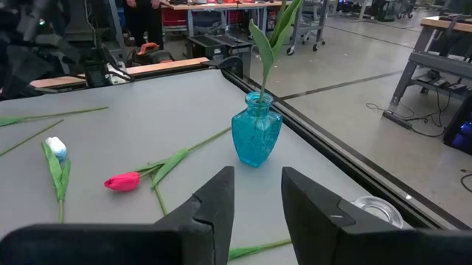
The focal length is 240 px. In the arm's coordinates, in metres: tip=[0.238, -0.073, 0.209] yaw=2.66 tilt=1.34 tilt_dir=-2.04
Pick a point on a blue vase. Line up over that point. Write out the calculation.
Blue vase: pixel (256, 124)
Spot straight below the gripper: below the image
Gap right in the image ≈ 0.016 m
Gap up in the image ≈ 0.244 m
Image right, in the arm's axes = (cos(yaw), sin(yaw)) = (cos(2.66), sin(2.66)) = (-0.886, 0.463)
Image up, in the arm's axes = (-sin(yaw), cos(yaw)) = (-0.463, -0.886)
Move = gap right × image right + gap up × image up = 0.016 × (-0.886, 0.463) + 0.244 × (-0.463, -0.886) = (-0.127, -0.209) m
New position = tip + move = (0.238, -0.073) + (-0.127, -0.209) = (0.111, -0.282) m
Length of the move = √((-0.127)² + (-0.209)²) = 0.245 m
Lined up to begin with (within 0.02 m)? 0.245 ≥ 0.02, so no
